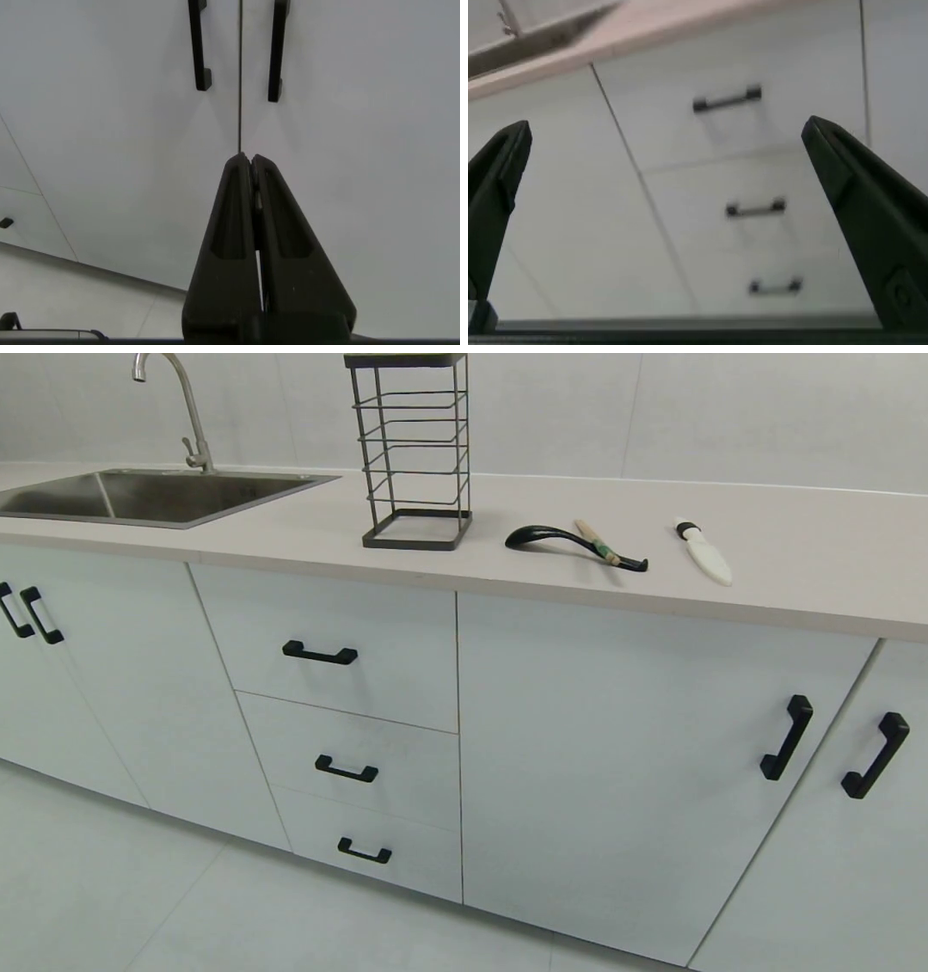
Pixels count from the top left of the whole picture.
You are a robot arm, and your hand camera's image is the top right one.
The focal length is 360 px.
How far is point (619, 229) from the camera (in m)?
0.746
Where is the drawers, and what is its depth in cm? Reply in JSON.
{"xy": [726, 101], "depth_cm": 53.6}
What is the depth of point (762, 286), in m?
0.765
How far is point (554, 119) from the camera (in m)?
0.625
